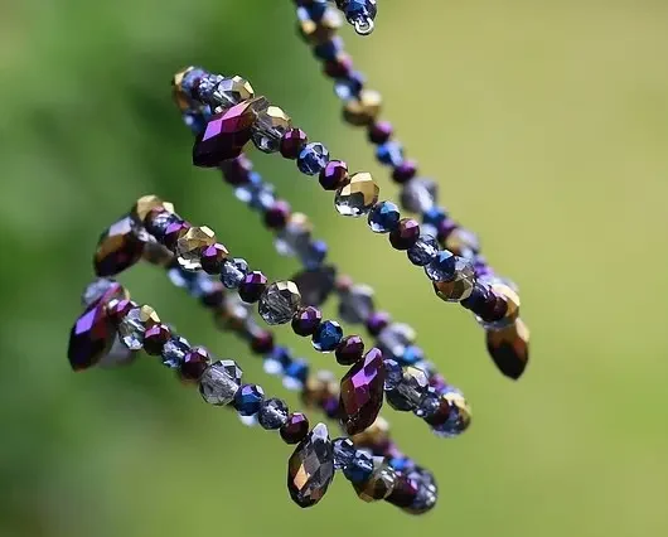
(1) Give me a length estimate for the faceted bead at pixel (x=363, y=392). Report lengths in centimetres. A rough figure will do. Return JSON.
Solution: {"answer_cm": 1}
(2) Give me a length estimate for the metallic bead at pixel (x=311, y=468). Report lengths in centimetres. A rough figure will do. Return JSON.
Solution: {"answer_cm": 1}
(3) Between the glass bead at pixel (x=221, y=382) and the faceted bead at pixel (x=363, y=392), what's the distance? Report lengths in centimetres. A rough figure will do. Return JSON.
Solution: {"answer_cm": 2}
